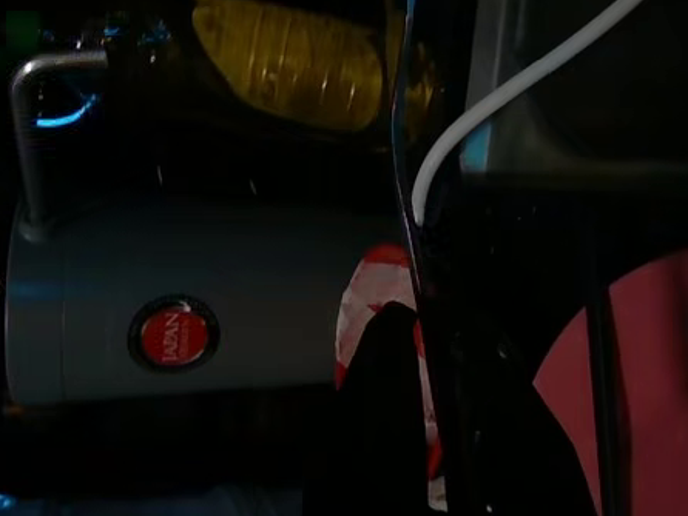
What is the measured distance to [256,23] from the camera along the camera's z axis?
41.8cm

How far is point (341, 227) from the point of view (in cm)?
42.4

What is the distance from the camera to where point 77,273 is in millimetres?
344

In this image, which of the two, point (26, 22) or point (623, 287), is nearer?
point (623, 287)

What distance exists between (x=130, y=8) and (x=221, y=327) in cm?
21.0

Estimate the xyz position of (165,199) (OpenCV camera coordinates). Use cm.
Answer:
(-10.9, -3.6, 38.6)

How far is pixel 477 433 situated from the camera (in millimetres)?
76

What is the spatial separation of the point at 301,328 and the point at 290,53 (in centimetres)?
18.9

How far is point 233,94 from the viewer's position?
427 mm

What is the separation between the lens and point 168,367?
14.76 inches

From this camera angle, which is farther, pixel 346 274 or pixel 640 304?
pixel 346 274

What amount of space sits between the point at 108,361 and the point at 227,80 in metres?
0.197

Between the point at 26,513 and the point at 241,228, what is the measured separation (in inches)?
8.80

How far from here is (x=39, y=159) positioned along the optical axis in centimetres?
34.9

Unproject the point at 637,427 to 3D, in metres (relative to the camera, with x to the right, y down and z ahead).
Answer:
(0.099, 0.057, 0.210)

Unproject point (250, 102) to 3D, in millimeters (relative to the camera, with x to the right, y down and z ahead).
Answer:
(-65, -108, 431)

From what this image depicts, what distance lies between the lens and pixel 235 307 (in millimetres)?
379

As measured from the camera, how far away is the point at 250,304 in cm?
38.2

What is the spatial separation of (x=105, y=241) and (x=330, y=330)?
0.473ft

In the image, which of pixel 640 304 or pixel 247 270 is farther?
pixel 247 270

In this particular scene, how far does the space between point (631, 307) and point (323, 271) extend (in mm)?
217
